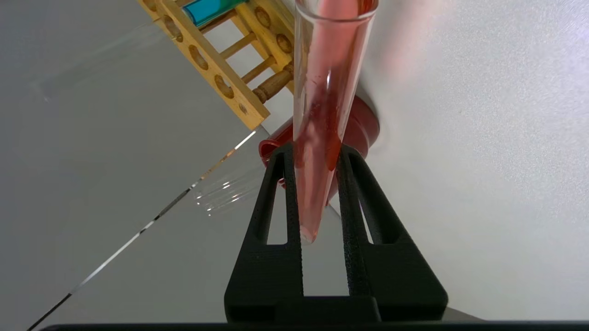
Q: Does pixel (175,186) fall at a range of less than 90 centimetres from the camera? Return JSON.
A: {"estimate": true}
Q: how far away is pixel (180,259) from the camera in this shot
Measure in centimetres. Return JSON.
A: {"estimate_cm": 41}
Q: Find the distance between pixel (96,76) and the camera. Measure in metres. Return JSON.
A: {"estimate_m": 0.39}
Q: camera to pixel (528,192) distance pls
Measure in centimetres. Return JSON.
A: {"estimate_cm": 22}
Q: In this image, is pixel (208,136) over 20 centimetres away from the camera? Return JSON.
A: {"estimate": true}
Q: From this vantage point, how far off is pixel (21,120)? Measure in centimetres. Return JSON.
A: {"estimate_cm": 36}
